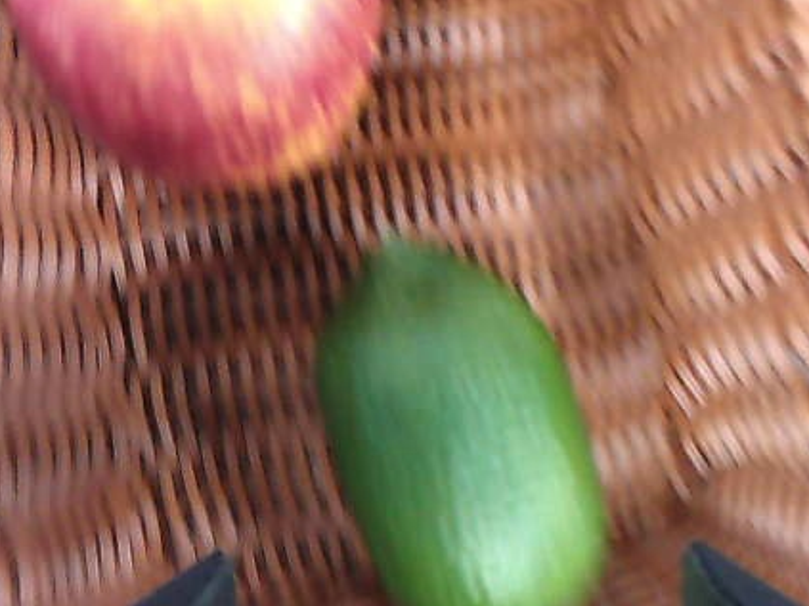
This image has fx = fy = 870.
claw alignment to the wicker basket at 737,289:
Right by 0.061 m, up by 0.018 m
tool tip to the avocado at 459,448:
0.043 m
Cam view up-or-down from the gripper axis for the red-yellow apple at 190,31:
Up
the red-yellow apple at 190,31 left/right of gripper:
Left
